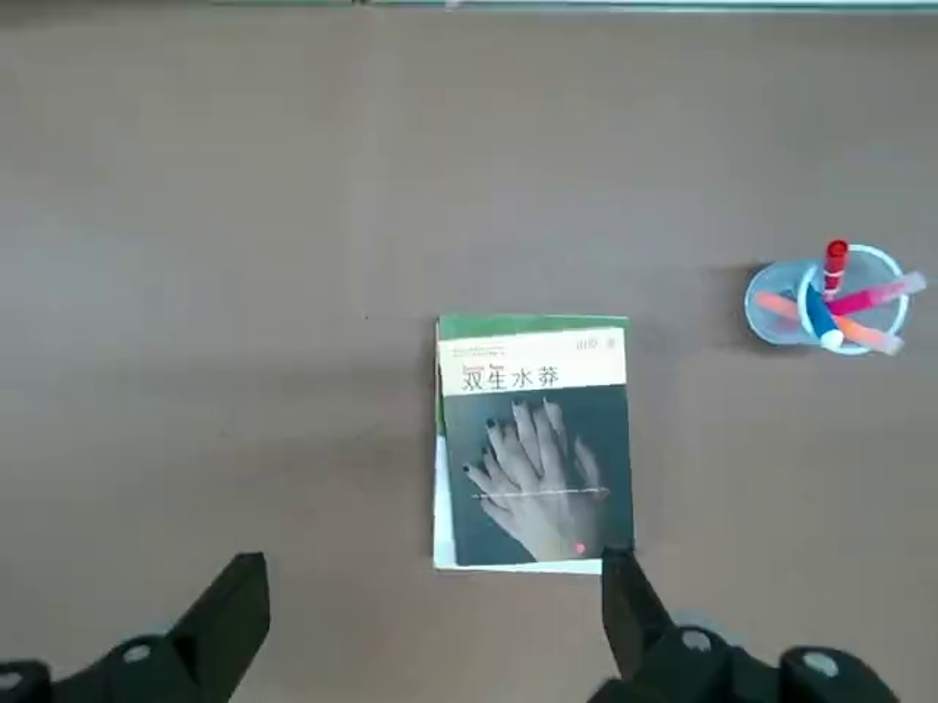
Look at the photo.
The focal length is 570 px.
Relative to the jaws, the side-to-side position of the book at (538, 454) is 7cm to the right.
For the fingertips to be even with the book at (538, 454), the arm must advance 35cm.
